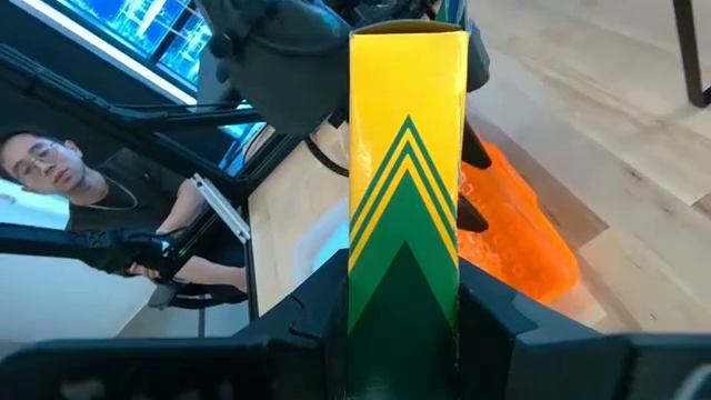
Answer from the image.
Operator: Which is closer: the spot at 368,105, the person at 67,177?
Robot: The spot at 368,105.
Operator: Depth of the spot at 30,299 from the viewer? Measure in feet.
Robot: Around 8.6 ft.
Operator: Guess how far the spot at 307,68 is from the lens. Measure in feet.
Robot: Around 0.6 ft.
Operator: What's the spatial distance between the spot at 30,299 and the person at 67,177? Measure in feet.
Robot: Around 7.6 ft.
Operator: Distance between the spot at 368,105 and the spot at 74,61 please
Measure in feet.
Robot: Around 10.2 ft.
